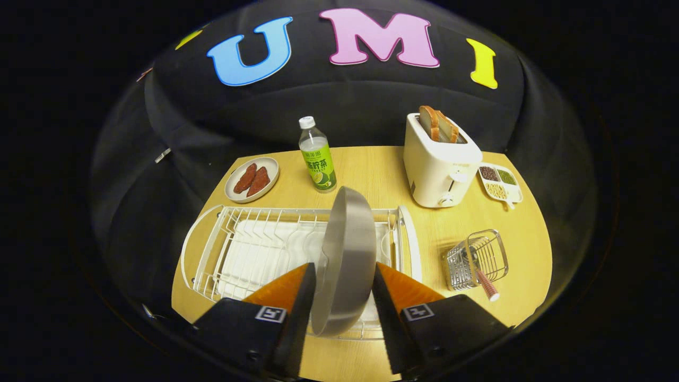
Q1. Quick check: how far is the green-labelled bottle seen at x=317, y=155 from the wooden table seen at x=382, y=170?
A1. 21.1 cm.

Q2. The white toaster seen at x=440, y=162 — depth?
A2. 25.5 cm.

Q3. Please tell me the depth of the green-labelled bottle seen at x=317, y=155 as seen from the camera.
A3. 33.1 cm.

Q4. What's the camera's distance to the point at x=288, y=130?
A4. 54.8 cm.

